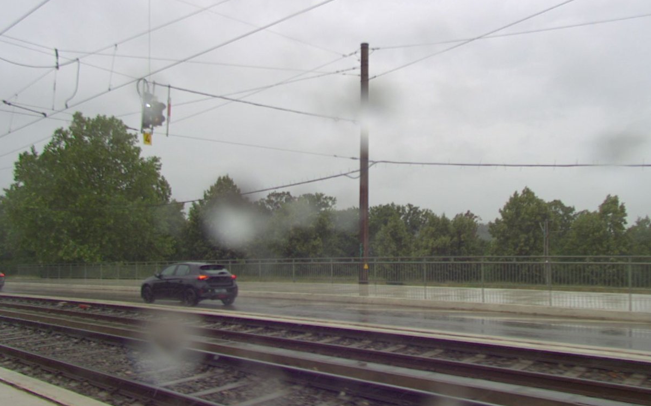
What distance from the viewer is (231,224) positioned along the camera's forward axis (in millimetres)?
63864

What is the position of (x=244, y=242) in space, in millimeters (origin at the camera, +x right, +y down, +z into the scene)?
(-9403, 4450, 63201)

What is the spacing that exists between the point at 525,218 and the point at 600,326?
169ft

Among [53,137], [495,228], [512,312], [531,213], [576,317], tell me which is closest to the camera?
[576,317]

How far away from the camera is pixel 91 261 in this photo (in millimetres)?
43222

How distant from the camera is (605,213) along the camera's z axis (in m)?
65.8

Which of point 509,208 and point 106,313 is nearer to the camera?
point 106,313

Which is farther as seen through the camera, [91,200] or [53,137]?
[53,137]

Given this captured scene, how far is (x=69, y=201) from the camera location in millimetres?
47144

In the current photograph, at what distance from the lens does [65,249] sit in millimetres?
44166

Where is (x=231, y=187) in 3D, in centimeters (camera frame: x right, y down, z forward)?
(-1146, -176, 6667)

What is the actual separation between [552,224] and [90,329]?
203 feet

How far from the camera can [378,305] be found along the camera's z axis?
731 inches

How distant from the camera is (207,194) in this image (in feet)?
214

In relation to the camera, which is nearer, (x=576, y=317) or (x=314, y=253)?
(x=576, y=317)

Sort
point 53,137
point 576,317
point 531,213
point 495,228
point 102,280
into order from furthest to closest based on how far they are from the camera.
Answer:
1. point 495,228
2. point 531,213
3. point 53,137
4. point 102,280
5. point 576,317

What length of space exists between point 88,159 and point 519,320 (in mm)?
42388

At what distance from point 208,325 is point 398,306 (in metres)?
8.08

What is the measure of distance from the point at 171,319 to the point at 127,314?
78.5 inches

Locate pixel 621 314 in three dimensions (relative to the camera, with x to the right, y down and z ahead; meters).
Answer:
(7.53, 2.77, 13.68)

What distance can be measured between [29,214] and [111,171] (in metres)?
7.38

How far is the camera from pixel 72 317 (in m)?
13.0

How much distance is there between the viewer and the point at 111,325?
459 inches
